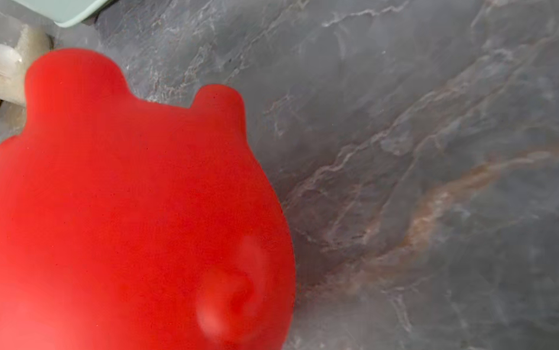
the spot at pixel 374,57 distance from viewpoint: 0.156 meters
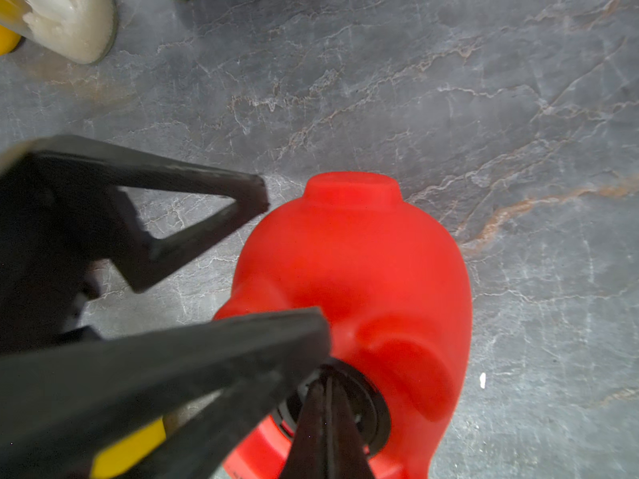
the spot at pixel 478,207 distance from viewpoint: 0.158 meters
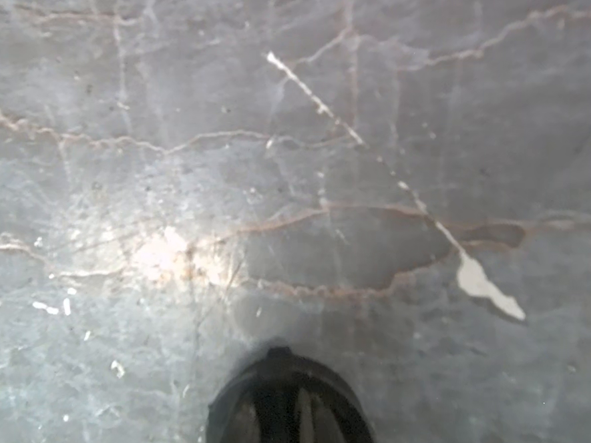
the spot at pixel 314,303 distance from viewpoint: 0.096 meters
